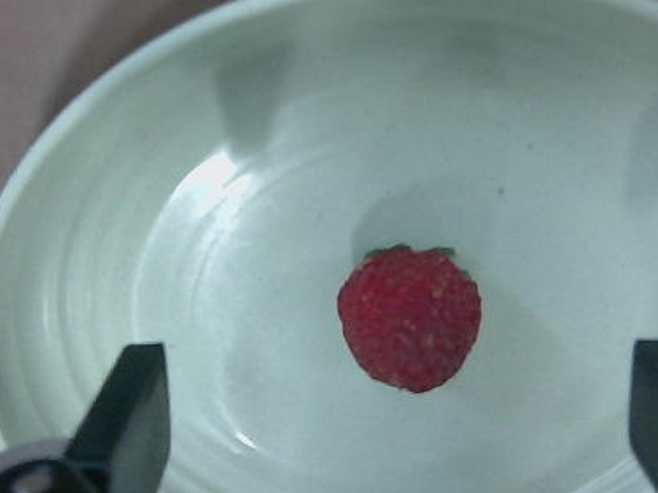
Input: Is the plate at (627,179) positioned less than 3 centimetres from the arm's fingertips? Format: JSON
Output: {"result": false}
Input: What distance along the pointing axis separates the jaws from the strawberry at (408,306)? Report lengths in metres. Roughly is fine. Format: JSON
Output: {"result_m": 0.01}
